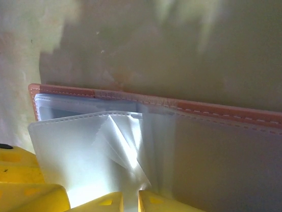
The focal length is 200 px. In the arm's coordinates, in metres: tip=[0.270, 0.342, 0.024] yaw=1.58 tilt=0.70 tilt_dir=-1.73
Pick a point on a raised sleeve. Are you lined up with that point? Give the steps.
Raised sleeve: pixel (90, 143)
Where the gripper would land if lowered vertically: (136, 196)
Gap right in the image ≈ -0.022 m
Gap up in the image ≈ 0.025 m
Image right, in the arm's axes = (cos(yaw), sin(yaw)) = (cos(1.58), sin(1.58)) = (-0.009, 1.000)
Image up, in the arm's axes = (-sin(yaw), cos(yaw)) = (-1.000, -0.009)
Move = gap right × image right + gap up × image up = -0.022 × (-0.009, 1.000) + 0.025 × (-1.000, -0.009) = (-0.025, -0.022) m
New position = tip + move = (0.270, 0.342) + (-0.025, -0.022) = (0.245, 0.320) m
Length of the move = √((-0.025)² + (-0.022)²) = 0.033 m
Lined up (within 0.02 m)? 0.033 ≥ 0.02, so no
